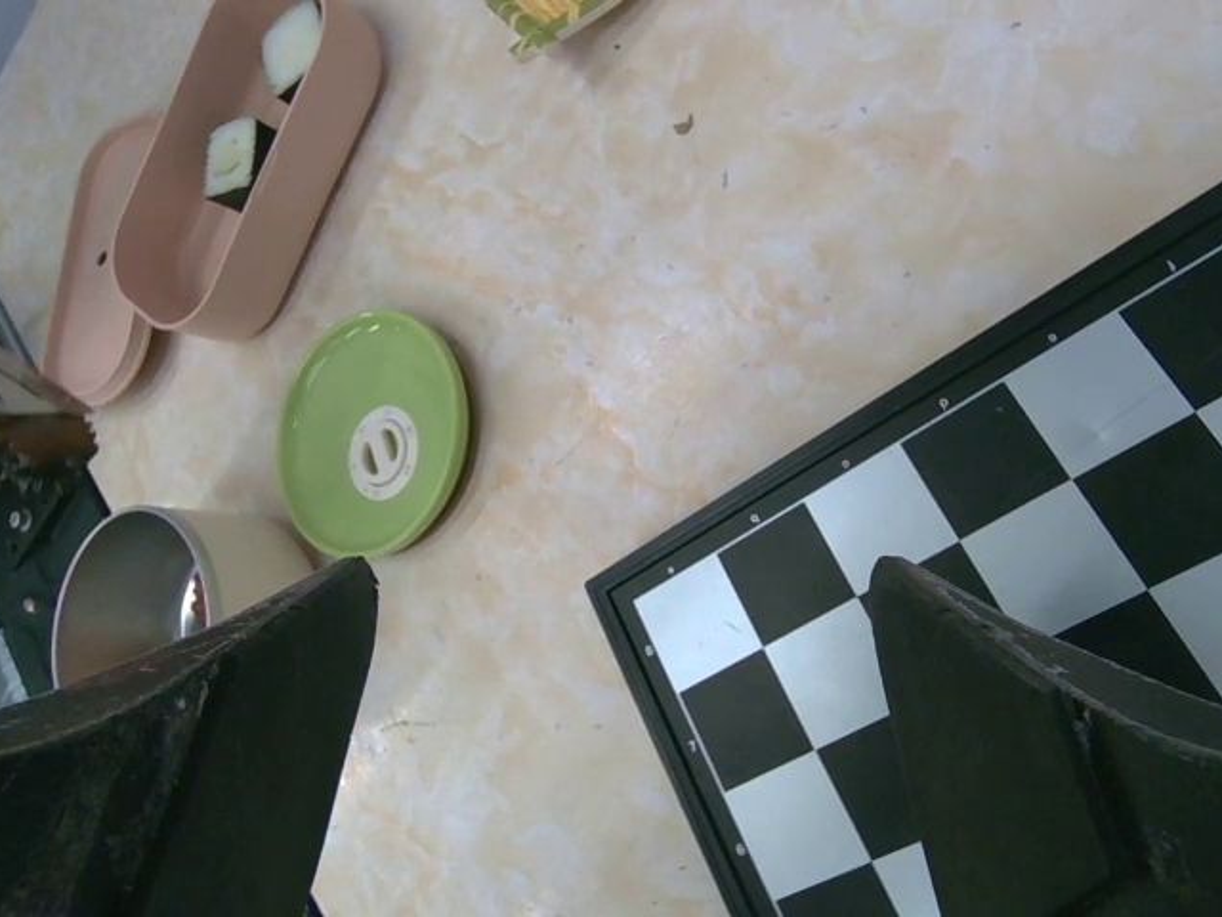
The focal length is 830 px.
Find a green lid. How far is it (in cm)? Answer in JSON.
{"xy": [377, 405], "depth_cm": 38.3}
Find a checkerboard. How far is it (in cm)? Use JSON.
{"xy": [1169, 478], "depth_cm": 22.5}
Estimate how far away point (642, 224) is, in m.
0.339
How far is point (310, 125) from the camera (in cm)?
40.4
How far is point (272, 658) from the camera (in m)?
0.105
